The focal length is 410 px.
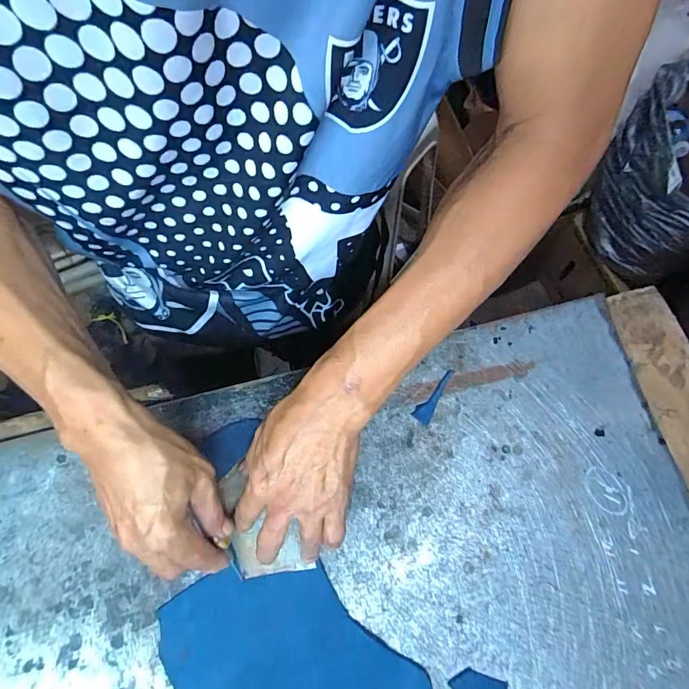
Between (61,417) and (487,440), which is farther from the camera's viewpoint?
(487,440)

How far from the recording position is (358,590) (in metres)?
0.35

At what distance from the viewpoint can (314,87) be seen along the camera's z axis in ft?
0.65

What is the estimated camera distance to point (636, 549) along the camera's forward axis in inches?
14.46

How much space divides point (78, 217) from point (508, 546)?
1.394 ft

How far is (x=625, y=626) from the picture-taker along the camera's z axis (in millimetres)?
349

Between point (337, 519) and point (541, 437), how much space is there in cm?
22.3

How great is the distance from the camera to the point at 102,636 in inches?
13.11

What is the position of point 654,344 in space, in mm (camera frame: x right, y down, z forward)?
(333, 0, 436)

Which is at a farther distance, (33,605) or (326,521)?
(33,605)

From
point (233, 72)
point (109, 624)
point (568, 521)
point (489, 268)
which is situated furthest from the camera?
point (568, 521)

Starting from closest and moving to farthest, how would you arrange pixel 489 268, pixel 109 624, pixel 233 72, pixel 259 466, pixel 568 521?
pixel 233 72, pixel 489 268, pixel 259 466, pixel 109 624, pixel 568 521

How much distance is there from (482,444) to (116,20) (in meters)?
0.39

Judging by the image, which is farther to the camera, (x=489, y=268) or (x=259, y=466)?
(x=259, y=466)

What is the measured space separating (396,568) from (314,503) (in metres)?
0.13

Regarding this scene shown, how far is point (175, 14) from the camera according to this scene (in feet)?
0.52

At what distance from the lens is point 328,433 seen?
290mm

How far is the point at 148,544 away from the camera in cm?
27.0

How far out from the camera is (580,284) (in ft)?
4.07

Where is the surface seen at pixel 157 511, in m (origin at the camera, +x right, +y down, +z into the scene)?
(-0.125, 0.112, 0.271)

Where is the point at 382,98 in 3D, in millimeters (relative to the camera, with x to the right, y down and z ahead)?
(21, -133, 219)

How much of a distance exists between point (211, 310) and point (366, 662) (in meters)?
0.38

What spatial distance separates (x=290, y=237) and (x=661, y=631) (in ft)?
1.50
